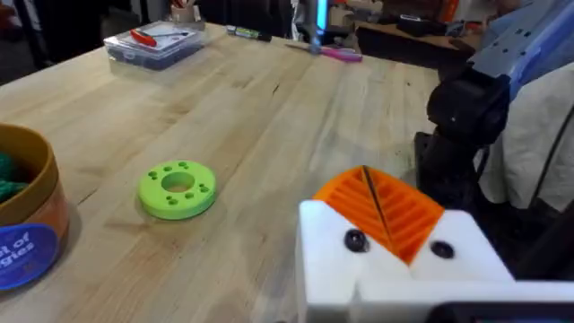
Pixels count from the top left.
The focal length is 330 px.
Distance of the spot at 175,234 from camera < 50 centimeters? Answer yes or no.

yes

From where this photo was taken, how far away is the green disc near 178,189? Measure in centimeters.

Estimated at 39.7 centimeters.

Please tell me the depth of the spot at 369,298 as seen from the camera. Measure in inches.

3.4 inches from the camera.

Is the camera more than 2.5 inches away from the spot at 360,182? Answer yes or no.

yes

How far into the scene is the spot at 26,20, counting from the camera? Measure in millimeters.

Roughly 2174 millimeters.

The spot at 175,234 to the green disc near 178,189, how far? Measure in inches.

2.7 inches

